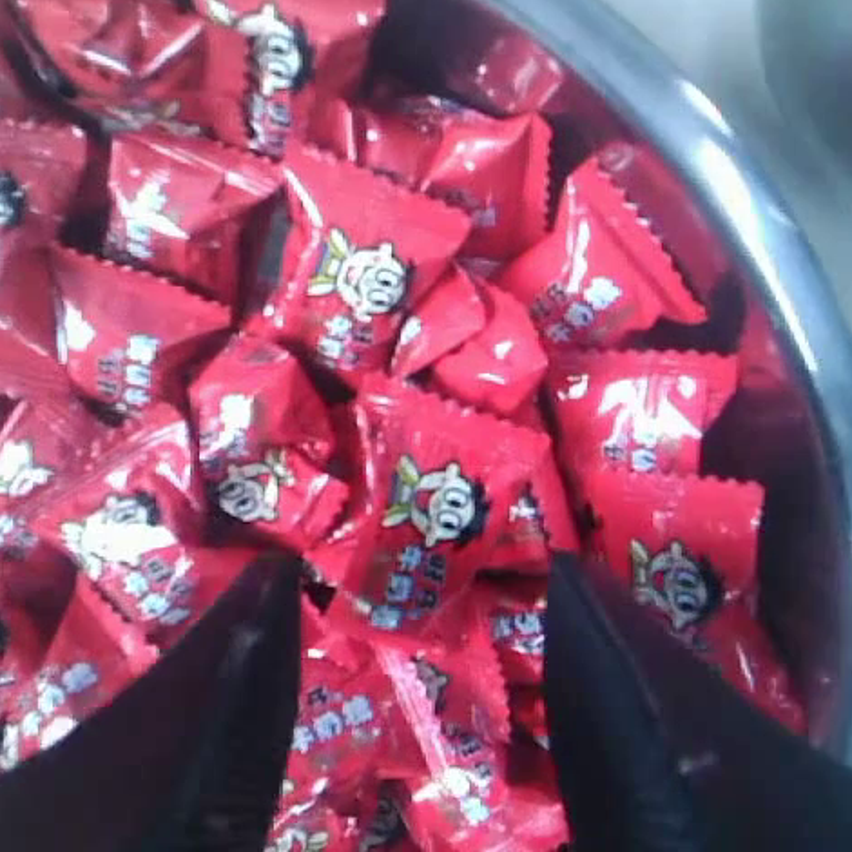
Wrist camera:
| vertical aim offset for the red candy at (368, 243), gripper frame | Up by 0.044 m. |
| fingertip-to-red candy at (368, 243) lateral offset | Left by 0.008 m. |
